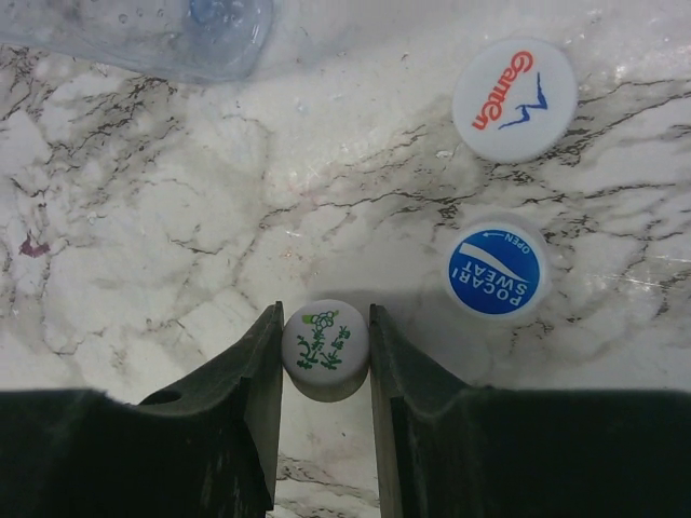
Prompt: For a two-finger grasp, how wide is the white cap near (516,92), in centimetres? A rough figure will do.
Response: About 3 cm

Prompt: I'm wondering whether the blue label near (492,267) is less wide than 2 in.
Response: Yes

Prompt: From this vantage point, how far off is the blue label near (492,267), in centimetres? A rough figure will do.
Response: About 12 cm

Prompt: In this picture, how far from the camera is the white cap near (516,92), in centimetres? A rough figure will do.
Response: About 11 cm

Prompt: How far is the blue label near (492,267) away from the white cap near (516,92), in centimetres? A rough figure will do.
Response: About 5 cm

